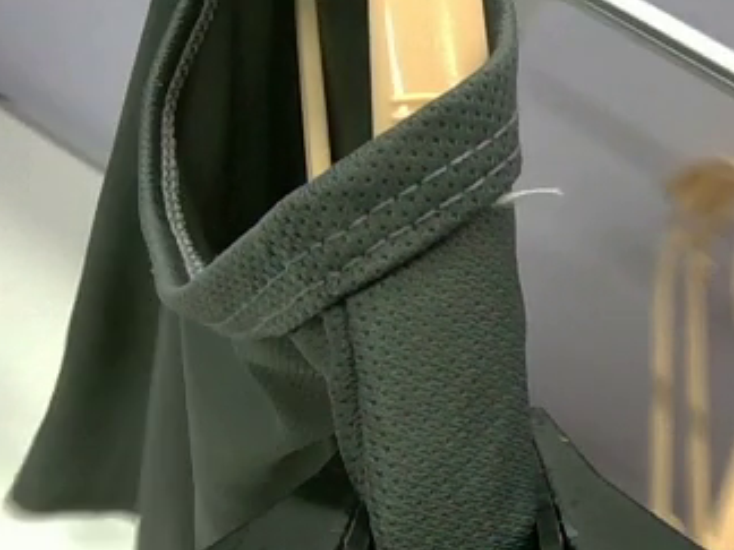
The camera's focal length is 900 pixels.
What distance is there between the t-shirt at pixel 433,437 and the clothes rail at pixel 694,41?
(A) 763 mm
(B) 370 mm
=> B
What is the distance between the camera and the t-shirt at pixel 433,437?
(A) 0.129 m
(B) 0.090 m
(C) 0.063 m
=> B
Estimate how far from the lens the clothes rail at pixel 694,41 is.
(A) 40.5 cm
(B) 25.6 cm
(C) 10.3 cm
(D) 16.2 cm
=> A
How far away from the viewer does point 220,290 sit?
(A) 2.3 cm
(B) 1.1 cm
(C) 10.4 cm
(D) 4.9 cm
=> C
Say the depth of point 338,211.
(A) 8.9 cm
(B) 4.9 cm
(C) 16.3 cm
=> A
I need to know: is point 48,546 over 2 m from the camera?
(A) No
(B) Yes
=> A
